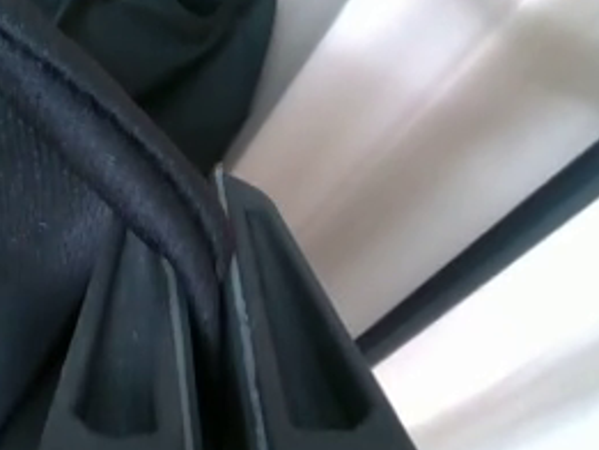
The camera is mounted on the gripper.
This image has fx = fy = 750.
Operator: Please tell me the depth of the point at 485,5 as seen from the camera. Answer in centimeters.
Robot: It's roughly 53.9 cm from the lens.
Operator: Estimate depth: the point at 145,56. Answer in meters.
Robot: It's roughly 0.615 m from the lens.
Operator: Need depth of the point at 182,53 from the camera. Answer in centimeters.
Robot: Roughly 61.3 cm from the viewpoint.
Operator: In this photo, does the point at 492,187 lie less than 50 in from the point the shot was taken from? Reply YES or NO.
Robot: YES
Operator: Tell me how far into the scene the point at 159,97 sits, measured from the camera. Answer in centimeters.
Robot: Roughly 64.0 cm from the viewpoint.
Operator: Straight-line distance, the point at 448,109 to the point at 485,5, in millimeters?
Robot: Just about 80 mm.
